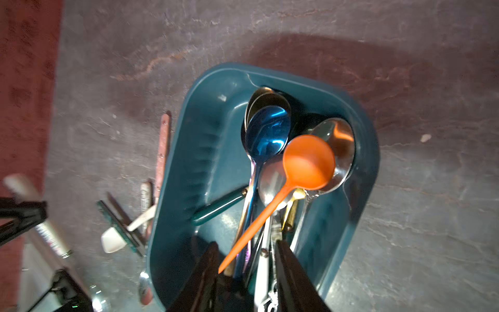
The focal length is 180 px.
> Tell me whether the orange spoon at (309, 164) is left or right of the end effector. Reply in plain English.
Hmm, right.
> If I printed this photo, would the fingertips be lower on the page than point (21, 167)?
Yes.
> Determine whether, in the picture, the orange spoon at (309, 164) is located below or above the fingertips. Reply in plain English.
The orange spoon at (309, 164) appears above the fingertips in the picture.
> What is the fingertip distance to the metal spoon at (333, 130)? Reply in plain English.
10.0 centimetres away.
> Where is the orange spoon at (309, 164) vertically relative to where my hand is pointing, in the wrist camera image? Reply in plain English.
Around 2.2 centimetres up, I think.
